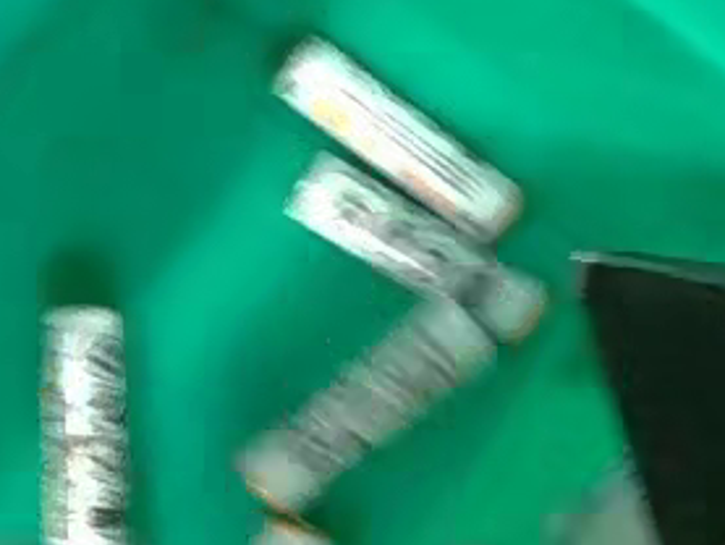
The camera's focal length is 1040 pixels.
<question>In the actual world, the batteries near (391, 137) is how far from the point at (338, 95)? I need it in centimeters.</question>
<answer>It comes to 1.3cm.</answer>
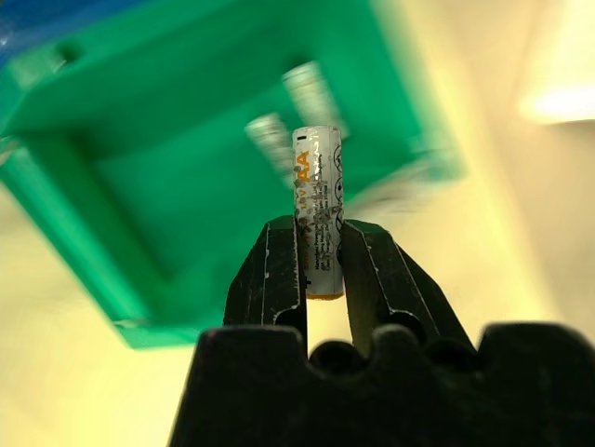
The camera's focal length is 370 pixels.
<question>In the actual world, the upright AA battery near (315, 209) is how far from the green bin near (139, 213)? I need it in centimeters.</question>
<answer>It comes to 13.1cm.</answer>
